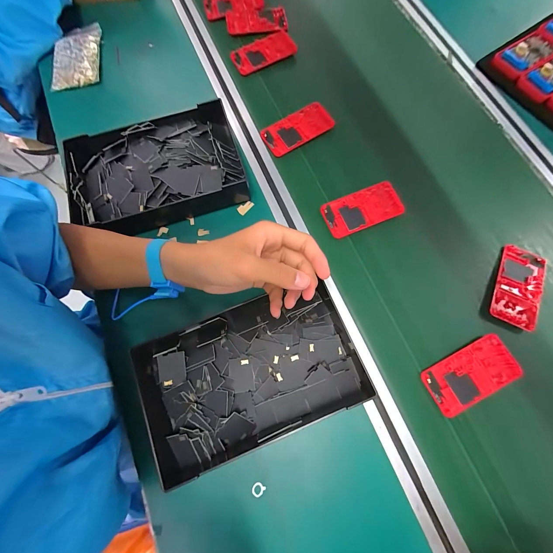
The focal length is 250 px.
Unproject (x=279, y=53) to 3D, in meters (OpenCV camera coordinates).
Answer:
(0.007, -0.444, 0.508)

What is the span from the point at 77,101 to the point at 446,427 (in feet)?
2.748

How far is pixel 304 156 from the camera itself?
44.2 centimetres

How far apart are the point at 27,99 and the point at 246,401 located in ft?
2.988

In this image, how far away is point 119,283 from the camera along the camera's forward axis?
325 mm

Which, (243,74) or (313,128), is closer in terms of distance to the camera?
(313,128)

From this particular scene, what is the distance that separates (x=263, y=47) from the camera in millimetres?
495

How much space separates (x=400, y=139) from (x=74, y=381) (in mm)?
632

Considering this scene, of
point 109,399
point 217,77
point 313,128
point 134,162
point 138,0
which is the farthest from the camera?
point 138,0

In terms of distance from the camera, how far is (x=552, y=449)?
375 millimetres

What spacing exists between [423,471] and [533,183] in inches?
19.50

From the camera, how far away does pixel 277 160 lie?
0.443m

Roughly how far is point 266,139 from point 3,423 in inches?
18.55

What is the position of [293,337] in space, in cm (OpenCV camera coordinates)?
(2.3, 8.2, 34.1)

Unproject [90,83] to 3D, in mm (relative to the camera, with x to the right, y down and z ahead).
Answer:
(-354, -368, 486)

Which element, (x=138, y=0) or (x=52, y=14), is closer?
(x=52, y=14)

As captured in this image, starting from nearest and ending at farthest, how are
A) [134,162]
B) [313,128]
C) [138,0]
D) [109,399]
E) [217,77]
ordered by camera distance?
[109,399]
[134,162]
[313,128]
[217,77]
[138,0]

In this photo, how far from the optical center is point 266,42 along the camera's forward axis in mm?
500

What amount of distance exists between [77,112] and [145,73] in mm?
213

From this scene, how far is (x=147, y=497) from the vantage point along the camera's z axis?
31.5 centimetres

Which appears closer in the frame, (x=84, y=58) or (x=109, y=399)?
(x=109, y=399)

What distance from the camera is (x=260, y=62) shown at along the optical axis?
490mm

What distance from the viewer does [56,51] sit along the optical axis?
0.508m
